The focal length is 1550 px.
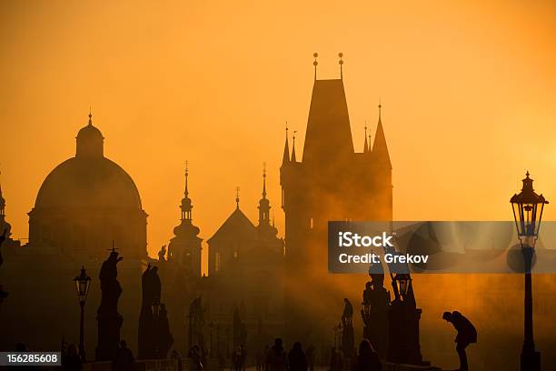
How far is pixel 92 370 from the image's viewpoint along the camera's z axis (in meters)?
34.2

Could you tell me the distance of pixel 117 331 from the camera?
42250mm

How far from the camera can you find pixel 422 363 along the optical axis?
1613 inches

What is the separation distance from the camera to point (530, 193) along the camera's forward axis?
91.2ft

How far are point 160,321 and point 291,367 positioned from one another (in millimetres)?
17560

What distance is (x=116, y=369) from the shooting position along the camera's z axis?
31781mm

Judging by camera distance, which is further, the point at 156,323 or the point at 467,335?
the point at 156,323

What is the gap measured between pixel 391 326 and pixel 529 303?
13986 mm

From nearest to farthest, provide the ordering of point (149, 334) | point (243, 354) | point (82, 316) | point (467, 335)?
point (467, 335) < point (82, 316) < point (149, 334) < point (243, 354)

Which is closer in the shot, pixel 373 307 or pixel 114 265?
pixel 114 265

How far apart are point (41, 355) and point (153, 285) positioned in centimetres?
1661

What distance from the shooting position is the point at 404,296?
4003cm

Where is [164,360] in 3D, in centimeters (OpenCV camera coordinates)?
(-337, 520, 4619)

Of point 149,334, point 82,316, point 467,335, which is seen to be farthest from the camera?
point 149,334

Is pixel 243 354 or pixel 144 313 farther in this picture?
pixel 243 354

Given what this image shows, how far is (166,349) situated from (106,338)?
858cm

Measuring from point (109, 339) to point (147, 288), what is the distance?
28.2 ft

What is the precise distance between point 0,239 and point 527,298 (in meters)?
9.19

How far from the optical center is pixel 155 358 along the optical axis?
1893 inches

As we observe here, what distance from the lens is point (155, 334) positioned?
1975 inches

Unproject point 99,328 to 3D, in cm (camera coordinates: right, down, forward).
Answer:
(-486, 389, 4225)

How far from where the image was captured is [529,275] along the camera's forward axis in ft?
89.8

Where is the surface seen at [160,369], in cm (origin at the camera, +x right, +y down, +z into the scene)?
(-331, 518, 4372)
